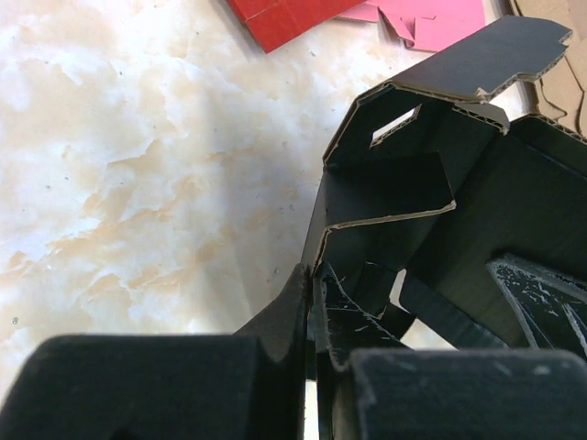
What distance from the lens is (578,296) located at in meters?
0.165

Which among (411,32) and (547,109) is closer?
(411,32)

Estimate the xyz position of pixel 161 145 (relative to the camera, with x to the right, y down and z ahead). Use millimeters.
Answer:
(-68, -39, 209)

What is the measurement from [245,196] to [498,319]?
0.156 metres

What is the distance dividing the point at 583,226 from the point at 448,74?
9.6 cm

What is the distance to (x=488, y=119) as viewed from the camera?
0.154 meters

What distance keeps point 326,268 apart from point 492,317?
0.132 m

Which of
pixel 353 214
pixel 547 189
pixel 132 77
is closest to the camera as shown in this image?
pixel 353 214

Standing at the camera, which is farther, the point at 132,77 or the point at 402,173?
the point at 132,77

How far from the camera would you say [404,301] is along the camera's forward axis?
247mm

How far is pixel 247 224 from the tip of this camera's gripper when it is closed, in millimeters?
84

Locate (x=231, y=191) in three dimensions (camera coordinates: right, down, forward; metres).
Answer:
(-0.034, -0.016, 0.223)

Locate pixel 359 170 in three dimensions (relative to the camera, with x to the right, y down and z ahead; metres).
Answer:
(0.023, -0.017, 0.140)

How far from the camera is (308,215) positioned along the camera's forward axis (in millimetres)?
243

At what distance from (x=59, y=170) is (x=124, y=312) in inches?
2.85

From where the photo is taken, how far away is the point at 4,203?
176mm

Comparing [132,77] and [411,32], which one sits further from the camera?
[411,32]

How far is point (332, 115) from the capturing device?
26.0cm

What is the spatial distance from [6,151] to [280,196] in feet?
0.433

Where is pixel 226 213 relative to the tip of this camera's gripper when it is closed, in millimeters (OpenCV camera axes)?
(-44, -23, 71)

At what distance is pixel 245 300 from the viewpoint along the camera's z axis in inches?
8.60

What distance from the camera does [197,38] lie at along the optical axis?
0.739 feet

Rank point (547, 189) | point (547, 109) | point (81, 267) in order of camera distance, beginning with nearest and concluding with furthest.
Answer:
point (547, 189), point (81, 267), point (547, 109)

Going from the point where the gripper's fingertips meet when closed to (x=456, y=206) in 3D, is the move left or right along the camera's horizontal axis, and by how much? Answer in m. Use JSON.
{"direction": "right", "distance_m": 0.072}

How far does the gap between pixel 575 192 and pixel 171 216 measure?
183 mm

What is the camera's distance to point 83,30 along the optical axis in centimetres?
19.9

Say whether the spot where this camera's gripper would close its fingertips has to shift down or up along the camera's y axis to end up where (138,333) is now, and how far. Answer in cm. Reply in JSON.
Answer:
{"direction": "down", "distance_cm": 3.5}
